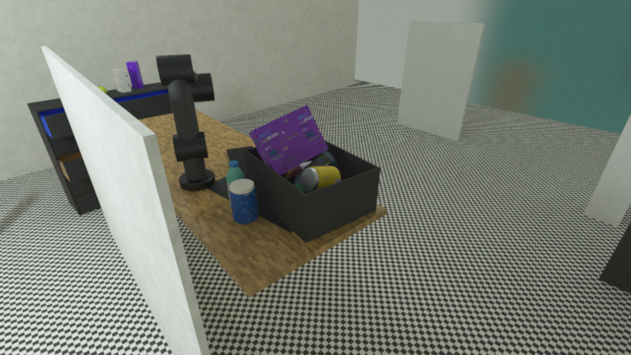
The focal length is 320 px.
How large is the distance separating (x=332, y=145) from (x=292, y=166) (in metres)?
0.217

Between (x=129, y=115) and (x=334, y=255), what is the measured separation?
5.189 feet

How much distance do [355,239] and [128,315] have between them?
1.333 m

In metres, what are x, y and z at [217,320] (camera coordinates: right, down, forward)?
(-0.479, 0.704, 1.585)

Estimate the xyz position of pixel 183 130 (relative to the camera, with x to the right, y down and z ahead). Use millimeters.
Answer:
(-484, -172, 1183)

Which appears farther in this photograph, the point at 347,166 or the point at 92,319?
the point at 92,319

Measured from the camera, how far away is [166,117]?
209.9cm

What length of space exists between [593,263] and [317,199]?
1980 millimetres

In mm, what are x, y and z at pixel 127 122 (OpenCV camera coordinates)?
(-339, -99, 581)

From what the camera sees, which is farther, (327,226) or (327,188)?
(327,226)

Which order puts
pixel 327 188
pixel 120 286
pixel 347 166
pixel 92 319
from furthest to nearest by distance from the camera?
pixel 120 286 → pixel 92 319 → pixel 347 166 → pixel 327 188

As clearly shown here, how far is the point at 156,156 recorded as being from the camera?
0.542m

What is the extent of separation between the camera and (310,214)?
949 mm

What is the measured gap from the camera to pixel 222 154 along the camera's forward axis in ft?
5.168

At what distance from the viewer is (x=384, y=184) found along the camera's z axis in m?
2.789

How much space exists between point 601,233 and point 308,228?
7.615 feet

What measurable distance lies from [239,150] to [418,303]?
1.203 m

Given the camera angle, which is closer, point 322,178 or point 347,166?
point 322,178

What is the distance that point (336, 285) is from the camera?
5.850 feet

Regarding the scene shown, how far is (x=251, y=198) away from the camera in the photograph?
40.67 inches

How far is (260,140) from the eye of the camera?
105.0 cm

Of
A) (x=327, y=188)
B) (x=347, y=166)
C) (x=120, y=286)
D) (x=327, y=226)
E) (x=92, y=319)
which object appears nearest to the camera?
(x=327, y=188)

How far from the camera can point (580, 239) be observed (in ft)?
7.001
